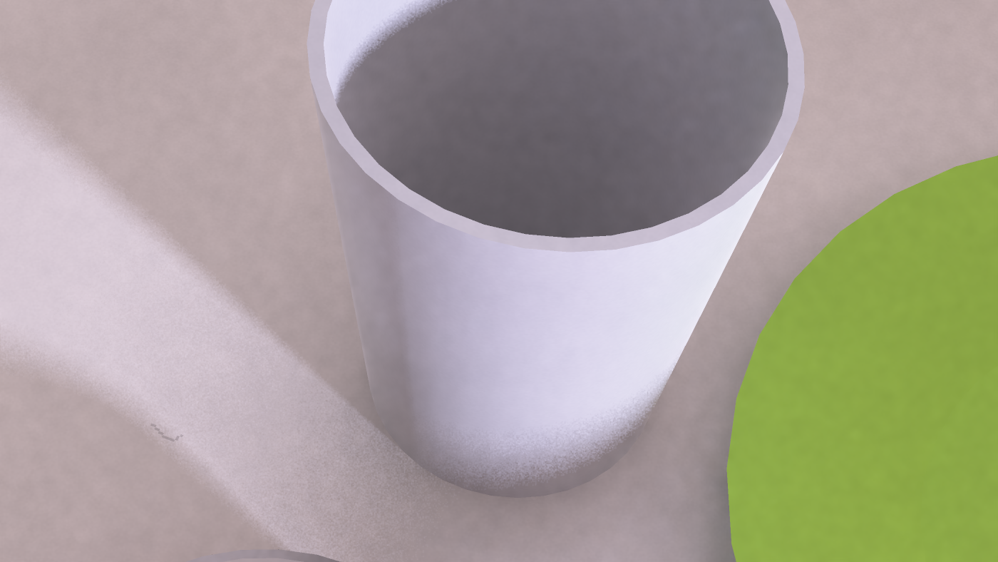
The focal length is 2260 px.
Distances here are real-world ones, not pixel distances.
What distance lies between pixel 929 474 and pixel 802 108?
0.106 m

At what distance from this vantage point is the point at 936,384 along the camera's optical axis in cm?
50.0

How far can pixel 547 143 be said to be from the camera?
1.599 feet

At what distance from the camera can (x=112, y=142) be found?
1.738ft

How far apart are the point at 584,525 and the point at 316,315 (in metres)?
0.078

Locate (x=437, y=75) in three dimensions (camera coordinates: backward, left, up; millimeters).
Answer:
(-465, 13, 42)

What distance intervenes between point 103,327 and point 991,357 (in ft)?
0.649

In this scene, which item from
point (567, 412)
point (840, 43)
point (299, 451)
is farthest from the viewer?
point (840, 43)

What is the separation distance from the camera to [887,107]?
552 millimetres

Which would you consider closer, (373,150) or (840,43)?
(373,150)

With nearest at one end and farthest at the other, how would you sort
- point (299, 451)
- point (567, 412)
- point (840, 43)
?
1. point (567, 412)
2. point (299, 451)
3. point (840, 43)

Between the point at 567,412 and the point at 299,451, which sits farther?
the point at 299,451

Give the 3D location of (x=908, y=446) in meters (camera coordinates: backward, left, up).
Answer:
(-0.490, -0.089, -0.036)

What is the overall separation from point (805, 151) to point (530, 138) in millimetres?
87

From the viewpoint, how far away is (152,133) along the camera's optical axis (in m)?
0.532

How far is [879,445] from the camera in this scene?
487 millimetres

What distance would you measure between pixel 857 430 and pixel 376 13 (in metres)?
0.140

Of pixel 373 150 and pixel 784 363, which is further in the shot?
pixel 784 363

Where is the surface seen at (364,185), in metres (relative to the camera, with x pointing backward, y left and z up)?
(-0.397, 0.024, 0.017)

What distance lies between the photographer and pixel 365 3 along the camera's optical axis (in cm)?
43.2

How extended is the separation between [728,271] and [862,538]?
7.8 cm

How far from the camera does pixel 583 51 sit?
1.530 ft

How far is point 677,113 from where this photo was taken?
0.462m
